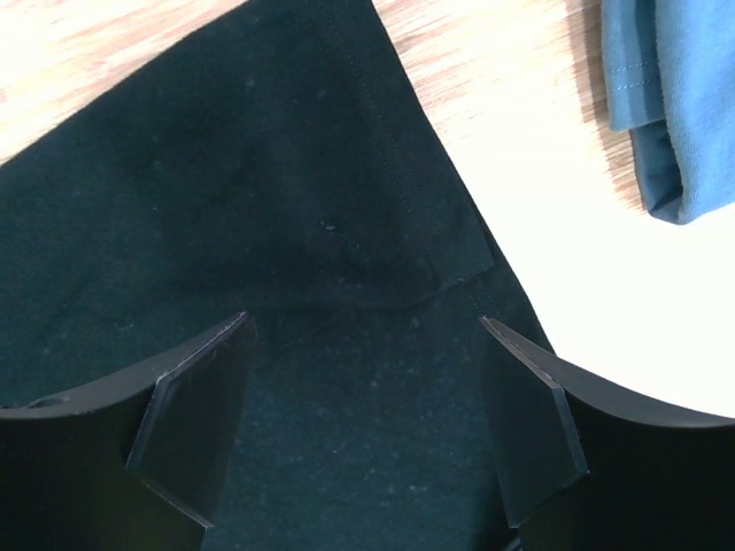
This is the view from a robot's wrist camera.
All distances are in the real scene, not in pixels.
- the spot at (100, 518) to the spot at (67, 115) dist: 6 inches
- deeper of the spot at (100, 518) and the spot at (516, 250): The spot at (516, 250)
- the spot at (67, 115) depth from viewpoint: 7 inches
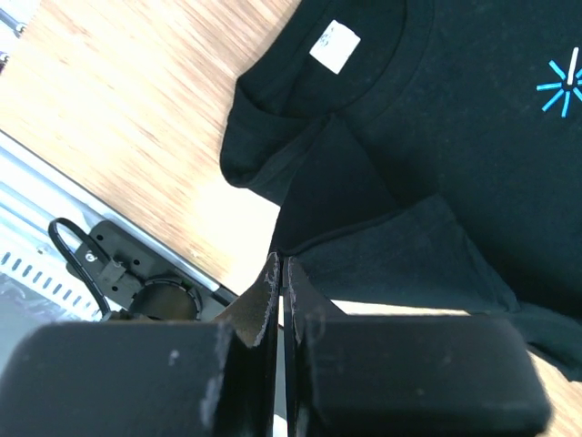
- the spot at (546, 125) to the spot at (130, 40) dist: 14 inches
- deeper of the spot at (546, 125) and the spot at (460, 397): The spot at (546, 125)
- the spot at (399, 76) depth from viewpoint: 12 inches
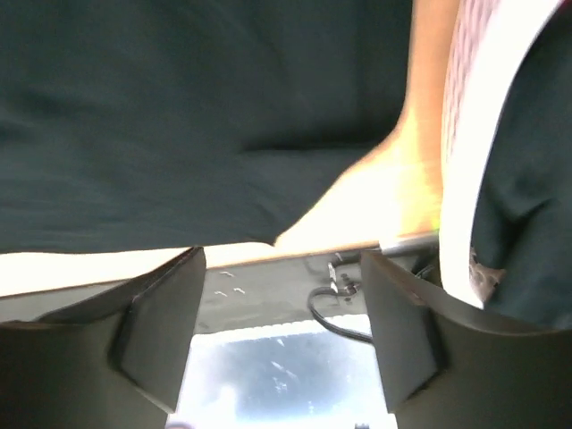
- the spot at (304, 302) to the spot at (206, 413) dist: 10 inches
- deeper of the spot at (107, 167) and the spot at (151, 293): The spot at (107, 167)
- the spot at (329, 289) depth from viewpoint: 13 inches
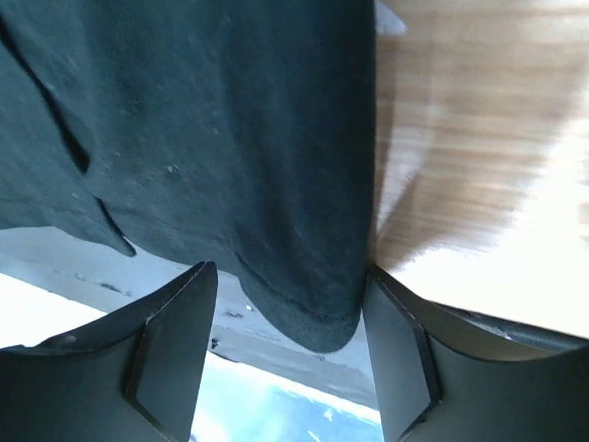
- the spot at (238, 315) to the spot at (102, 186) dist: 4 inches
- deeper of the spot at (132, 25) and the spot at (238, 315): The spot at (238, 315)
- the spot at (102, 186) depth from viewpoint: 6 inches
